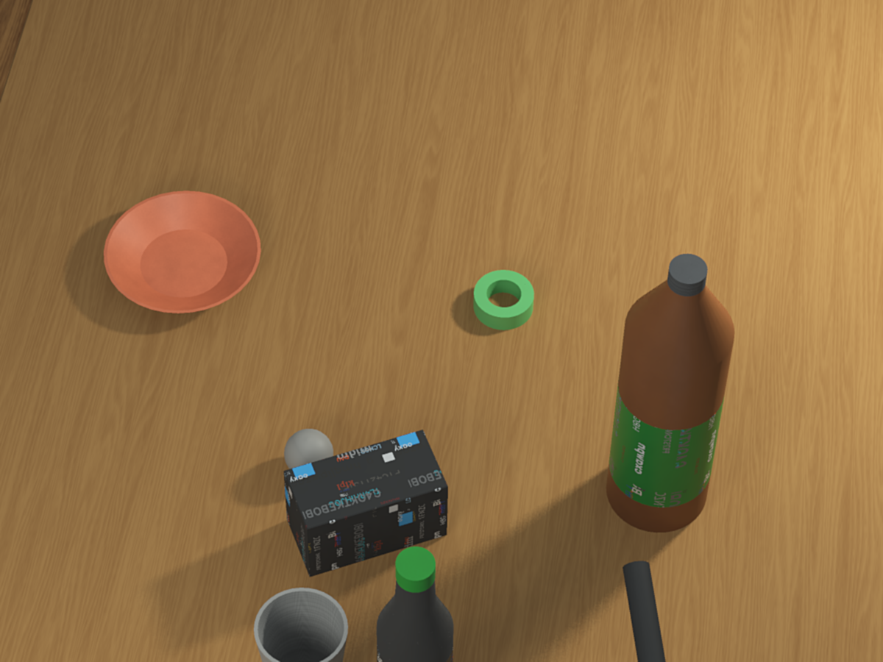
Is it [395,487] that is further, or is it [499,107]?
[499,107]

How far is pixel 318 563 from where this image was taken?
7.080 feet

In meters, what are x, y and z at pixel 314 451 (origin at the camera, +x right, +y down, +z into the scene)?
(-0.109, 0.104, 2.201)

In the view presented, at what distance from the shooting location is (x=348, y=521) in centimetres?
212.4

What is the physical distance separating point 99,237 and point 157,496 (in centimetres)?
29.7

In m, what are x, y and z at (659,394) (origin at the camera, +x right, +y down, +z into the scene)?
(0.174, 0.051, 2.043)

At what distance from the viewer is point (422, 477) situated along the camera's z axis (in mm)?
2141

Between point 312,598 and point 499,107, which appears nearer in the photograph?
point 312,598

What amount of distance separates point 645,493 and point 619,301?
0.837 feet

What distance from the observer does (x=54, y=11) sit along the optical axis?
2.565 m

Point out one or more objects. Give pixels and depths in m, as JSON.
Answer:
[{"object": "box", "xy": [366, 502], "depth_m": 2.126}, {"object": "bottle", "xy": [415, 614], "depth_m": 1.939}]

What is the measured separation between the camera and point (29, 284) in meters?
2.357

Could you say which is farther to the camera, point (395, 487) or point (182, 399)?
point (182, 399)

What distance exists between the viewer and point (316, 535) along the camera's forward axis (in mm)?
2123

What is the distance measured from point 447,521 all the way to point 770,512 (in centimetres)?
28.2

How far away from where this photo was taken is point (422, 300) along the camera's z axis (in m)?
2.351

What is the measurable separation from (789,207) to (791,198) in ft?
0.040

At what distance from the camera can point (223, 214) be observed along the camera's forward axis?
7.837 ft
